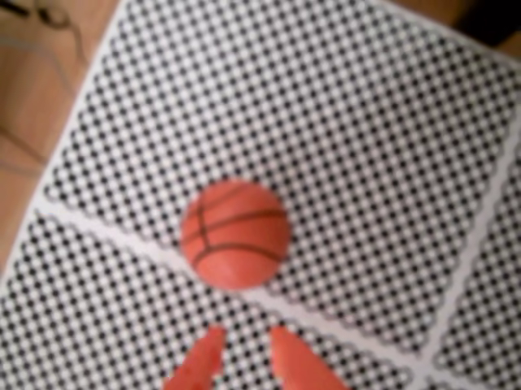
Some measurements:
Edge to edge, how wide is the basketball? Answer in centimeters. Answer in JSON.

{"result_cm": 5.2}

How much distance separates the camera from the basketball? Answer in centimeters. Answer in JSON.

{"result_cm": 12.4}

